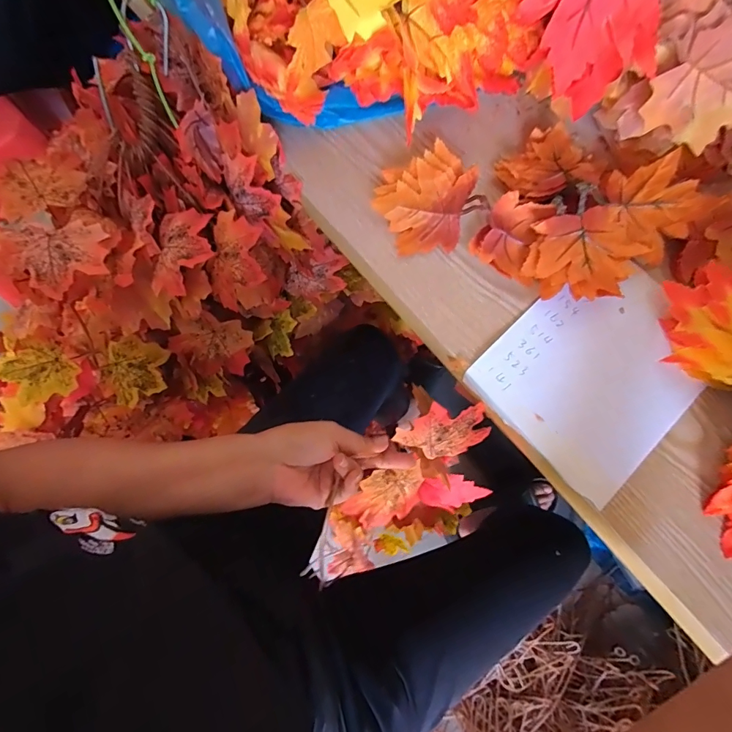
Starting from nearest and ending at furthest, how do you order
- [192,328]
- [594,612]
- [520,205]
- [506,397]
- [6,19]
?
[506,397] < [520,205] < [192,328] < [6,19] < [594,612]

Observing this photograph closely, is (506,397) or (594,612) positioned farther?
(594,612)

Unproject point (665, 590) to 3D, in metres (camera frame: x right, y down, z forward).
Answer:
(0.214, 0.161, 0.297)

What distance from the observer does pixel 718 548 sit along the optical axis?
295 millimetres

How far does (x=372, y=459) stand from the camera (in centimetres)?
37.3

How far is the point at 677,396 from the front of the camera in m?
0.325

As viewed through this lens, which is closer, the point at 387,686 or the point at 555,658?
the point at 387,686

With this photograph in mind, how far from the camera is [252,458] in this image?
325 mm

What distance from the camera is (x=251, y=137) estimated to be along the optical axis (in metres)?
0.383

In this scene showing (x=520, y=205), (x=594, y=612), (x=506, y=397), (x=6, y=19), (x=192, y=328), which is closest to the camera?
(x=506, y=397)

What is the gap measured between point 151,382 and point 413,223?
1.313 feet

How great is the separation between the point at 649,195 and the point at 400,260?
0.688ft

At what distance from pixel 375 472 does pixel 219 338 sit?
10.45 inches

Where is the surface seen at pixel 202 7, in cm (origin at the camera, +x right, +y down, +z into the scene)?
(-12.8, -28.1, 32.5)

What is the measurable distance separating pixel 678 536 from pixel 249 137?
1.573 ft

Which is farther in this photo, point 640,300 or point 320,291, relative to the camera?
point 320,291

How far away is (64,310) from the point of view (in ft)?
3.070

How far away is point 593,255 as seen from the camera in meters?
0.339

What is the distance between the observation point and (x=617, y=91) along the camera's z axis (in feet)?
1.168

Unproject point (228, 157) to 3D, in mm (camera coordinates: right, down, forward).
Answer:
(-134, -203, 404)

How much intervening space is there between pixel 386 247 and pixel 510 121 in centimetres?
19.2

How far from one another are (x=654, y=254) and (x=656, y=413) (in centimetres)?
12.8

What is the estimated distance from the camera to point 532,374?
333mm
